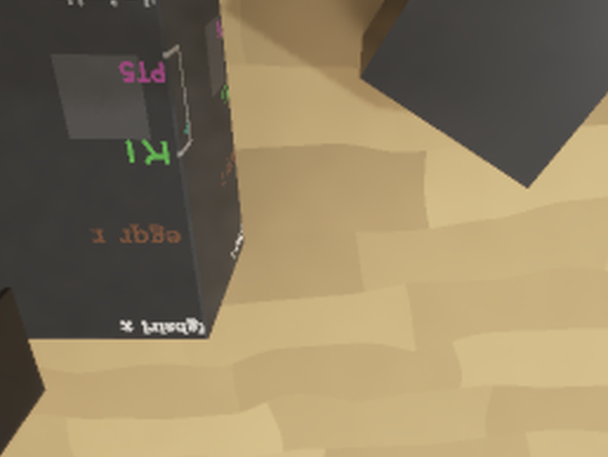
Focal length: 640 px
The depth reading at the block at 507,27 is six inches.
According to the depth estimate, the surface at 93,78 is seven inches from the camera.
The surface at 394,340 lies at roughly eleven inches from the camera.
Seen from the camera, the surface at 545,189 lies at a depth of nine inches.
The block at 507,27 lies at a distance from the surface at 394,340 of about six inches.
